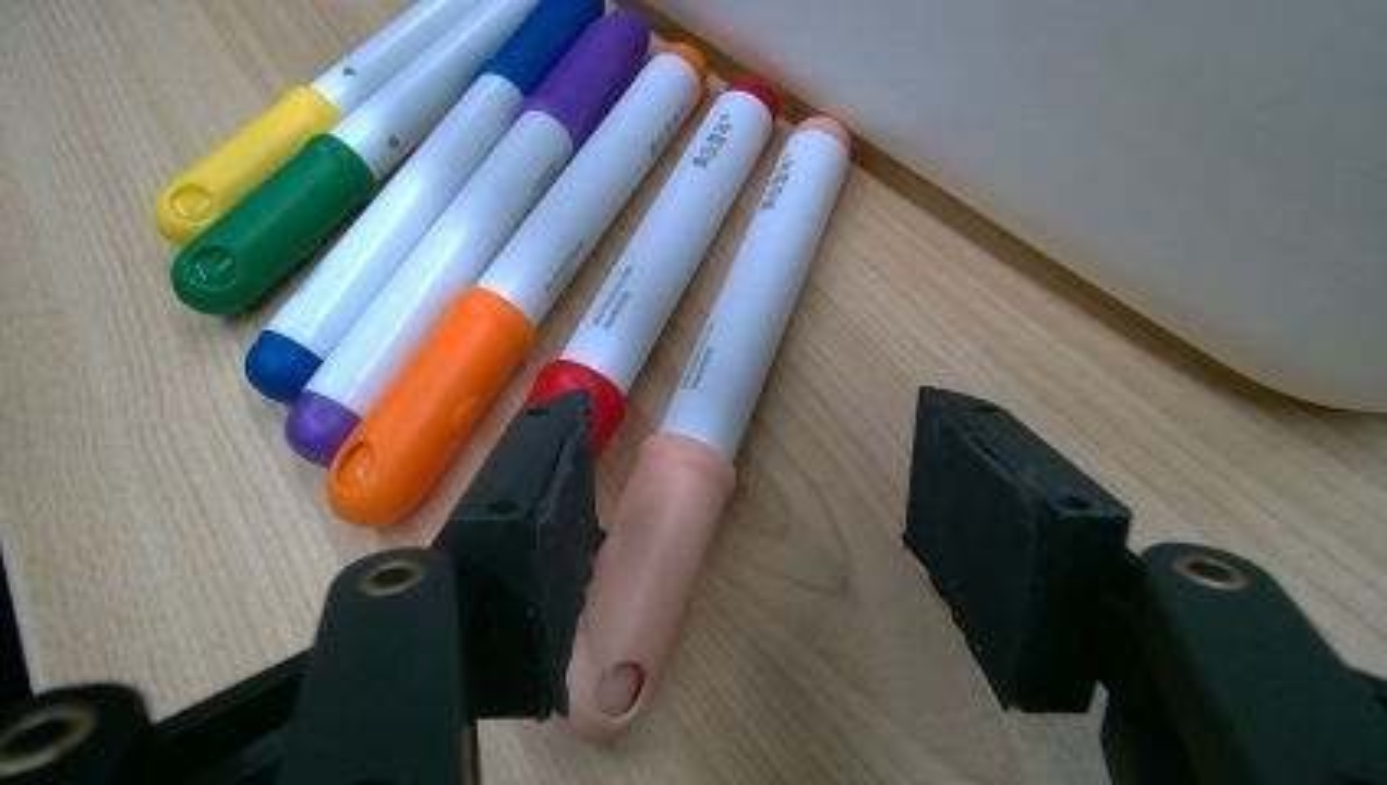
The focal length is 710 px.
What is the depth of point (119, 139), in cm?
18.7
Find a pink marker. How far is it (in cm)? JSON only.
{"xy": [662, 524], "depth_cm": 11.3}
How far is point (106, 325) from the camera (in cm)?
15.5
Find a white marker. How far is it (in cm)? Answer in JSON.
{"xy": [309, 322], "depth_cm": 13.5}
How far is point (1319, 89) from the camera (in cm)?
9.4
